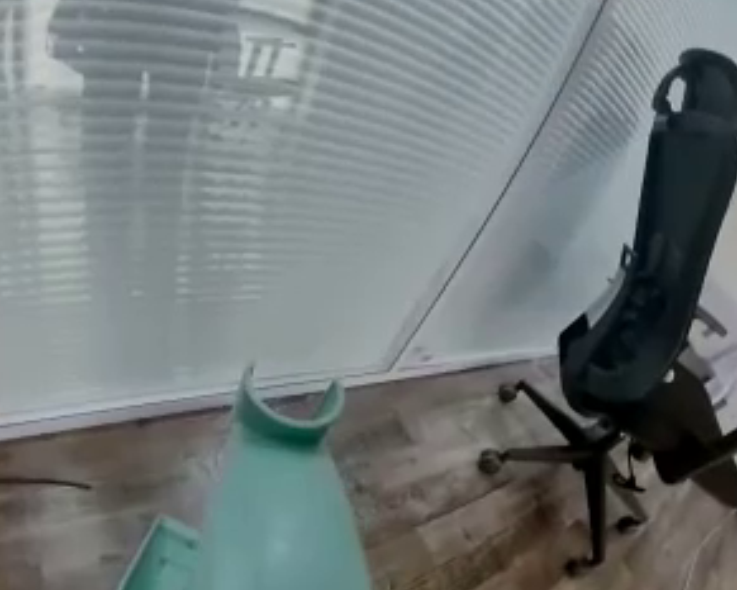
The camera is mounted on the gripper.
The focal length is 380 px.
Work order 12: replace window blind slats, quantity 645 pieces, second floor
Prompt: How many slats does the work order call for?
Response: 645 pieces

Prompt: Which is closest to the camera between the spot at (84, 588) and the spot at (34, 436)?
Response: the spot at (84, 588)

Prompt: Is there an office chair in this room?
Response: Yes, there is an office chair on the right.

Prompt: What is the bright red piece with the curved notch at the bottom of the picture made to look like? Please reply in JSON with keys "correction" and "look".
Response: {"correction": "The piece is teal green, not bright red.", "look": "a smooth piece with a U-shaped notch at its top"}

Prompt: I'd like the distance from the camera to the spot at (51, 350).
Response: approximately 0.499 meters

Prompt: Which sits in front relative to the camera, the spot at (530, 297) or the spot at (467, 434)?
Response: the spot at (467, 434)

Prompt: Range to the spot @ (153, 565)?
Response: approximately 0.464 meters

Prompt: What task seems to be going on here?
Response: No clear task; nothing is being handled

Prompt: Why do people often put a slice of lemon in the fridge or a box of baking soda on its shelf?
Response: To reduce bad smells

